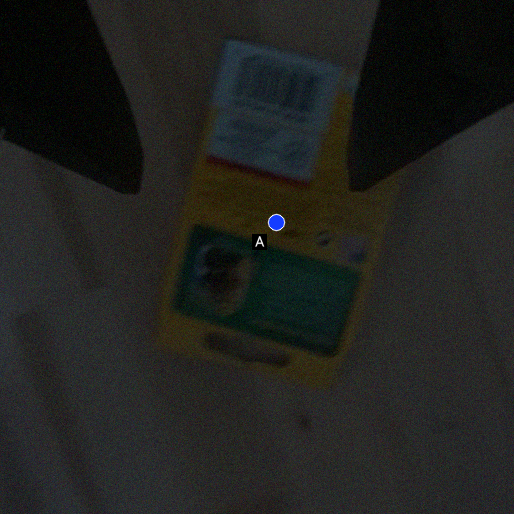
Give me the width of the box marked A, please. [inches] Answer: It's about 2.8 inches across.
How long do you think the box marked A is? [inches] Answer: 4.4 inches or so.
